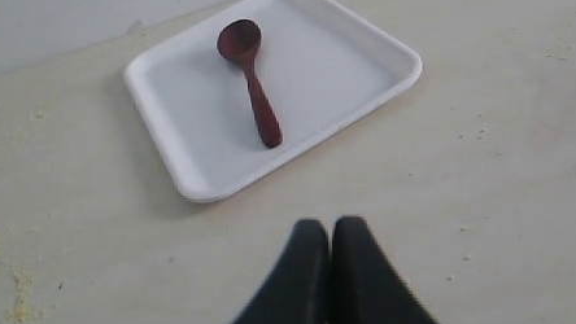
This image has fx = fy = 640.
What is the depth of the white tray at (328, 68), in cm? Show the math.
Real size: about 19.9 cm
Opposite edges: (154, 141), (370, 23)
Apparent size = sqrt((370 - 154)^2 + (141 - 23)^2) = 246 px
Distance = focal length * real size / apparent size = 640 * 19.9 / 246 = 51.8 cm
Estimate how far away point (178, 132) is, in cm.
50.8
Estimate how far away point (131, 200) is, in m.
0.459
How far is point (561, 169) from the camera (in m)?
0.361
